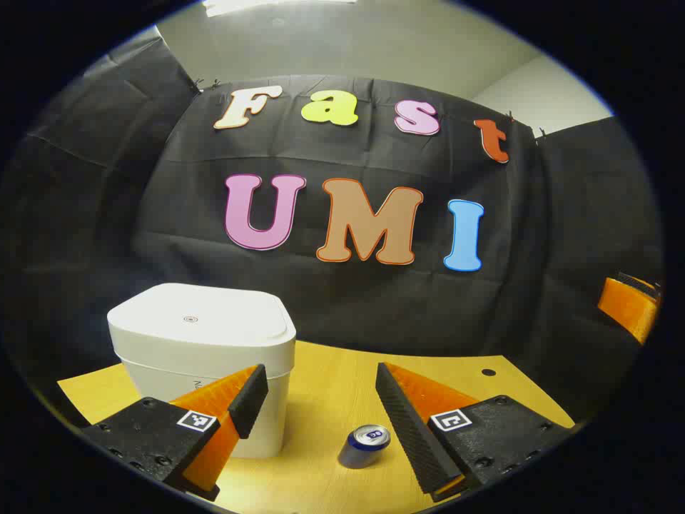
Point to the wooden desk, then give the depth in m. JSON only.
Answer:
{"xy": [332, 399], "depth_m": 0.403}

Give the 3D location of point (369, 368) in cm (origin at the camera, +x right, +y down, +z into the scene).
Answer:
(8.3, 35.1, 55.9)

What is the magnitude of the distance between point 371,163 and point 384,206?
0.584 feet

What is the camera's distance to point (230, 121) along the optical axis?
688 mm

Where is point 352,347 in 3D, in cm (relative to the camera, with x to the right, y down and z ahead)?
(4.0, 35.2, 72.0)

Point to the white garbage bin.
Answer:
(196, 343)

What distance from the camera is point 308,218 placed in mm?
695

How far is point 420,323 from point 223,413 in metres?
0.739

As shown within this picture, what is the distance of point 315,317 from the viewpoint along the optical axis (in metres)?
0.713

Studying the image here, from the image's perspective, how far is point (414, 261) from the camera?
2.320ft

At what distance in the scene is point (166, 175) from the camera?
2.168ft

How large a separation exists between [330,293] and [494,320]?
634 mm

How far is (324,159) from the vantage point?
2.285ft

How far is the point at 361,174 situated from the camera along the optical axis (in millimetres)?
699

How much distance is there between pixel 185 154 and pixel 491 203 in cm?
123.9

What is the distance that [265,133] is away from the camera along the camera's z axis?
69.2cm
